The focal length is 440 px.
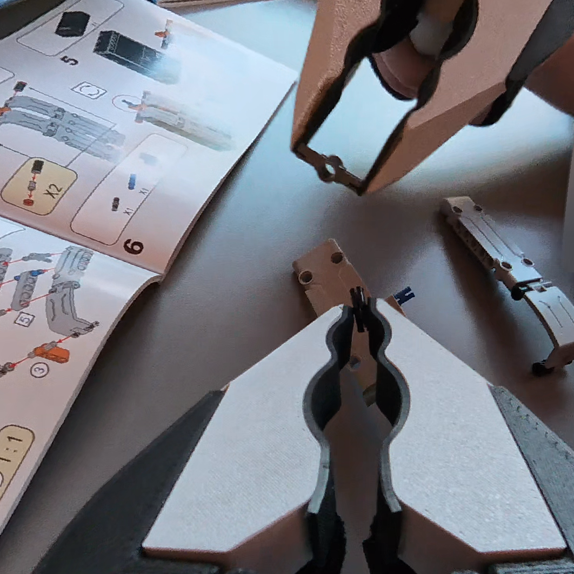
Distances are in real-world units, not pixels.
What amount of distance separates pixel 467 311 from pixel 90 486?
17.9 cm

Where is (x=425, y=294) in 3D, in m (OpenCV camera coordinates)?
(0.073, 0.004, 0.217)

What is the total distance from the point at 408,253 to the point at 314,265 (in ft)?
0.203

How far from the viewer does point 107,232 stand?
0.646ft

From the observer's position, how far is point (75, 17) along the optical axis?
0.930 feet

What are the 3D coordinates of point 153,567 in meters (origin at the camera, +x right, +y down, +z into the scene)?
(-0.019, 0.041, 0.062)

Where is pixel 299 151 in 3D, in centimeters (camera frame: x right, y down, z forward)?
(0.6, -4.5, 15.6)

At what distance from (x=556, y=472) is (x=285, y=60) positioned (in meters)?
0.307

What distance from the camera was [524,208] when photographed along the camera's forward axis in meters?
0.276

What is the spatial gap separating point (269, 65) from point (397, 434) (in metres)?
0.279

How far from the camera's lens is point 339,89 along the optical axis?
15.7 cm

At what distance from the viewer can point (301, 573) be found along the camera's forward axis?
0.443 ft

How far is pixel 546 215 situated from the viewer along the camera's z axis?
27.8 cm

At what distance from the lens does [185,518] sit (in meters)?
0.069

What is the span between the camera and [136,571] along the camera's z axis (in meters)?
0.062

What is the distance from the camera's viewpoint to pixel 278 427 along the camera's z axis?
0.084 meters
